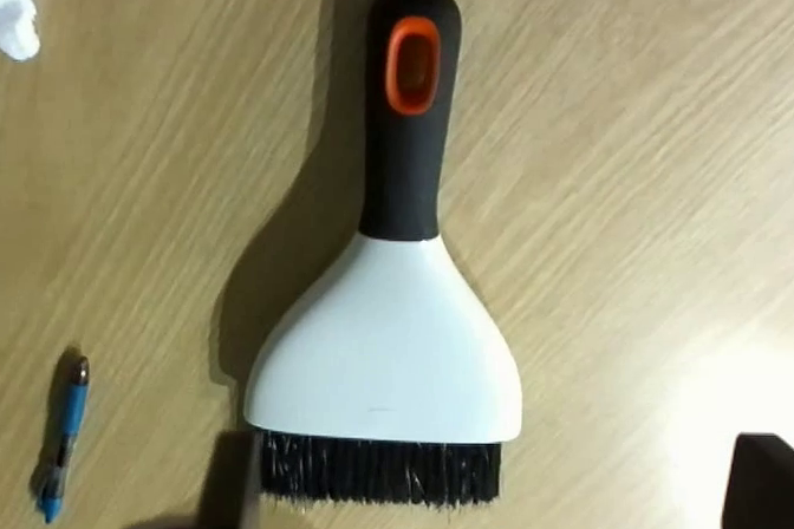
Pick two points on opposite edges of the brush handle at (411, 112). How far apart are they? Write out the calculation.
True size: about 3.4 cm
Edges: (365, 110), (449, 114)
Apparent size = sqrt((449 - 365)^2 + (114 - 110)^2) = 84 px
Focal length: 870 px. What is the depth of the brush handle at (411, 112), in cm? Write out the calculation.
Distance = focal length * true size / apparent size = 870 * 3.4 / 84 = 35.2 cm
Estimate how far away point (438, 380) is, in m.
0.462
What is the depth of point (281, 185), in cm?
40.6
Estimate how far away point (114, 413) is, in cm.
50.4
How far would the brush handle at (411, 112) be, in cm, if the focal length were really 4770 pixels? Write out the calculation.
Distance = focal length * true size / apparent size = 4770 * 3.4 / 84 = 193.1 cm
